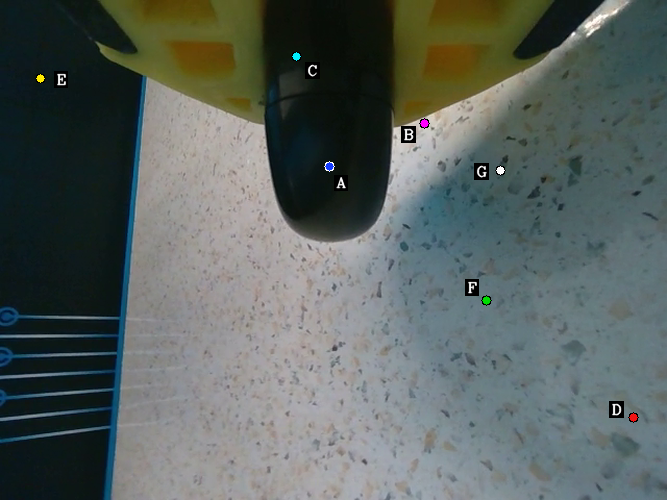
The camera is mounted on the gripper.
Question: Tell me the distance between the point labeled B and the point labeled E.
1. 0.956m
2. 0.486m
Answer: 2

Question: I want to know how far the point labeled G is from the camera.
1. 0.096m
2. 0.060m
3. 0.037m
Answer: 1

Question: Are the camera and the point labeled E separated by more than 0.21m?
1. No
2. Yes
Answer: 2

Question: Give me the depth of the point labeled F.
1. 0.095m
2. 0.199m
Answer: 1

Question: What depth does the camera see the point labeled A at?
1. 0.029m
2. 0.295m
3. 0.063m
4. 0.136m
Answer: 3

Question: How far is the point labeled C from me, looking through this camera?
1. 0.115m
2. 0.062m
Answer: 2

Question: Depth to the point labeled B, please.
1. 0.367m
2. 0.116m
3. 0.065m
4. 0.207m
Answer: 2

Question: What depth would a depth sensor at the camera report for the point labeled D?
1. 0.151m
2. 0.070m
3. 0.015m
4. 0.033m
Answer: 2

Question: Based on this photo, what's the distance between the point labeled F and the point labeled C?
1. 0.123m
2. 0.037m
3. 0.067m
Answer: 3

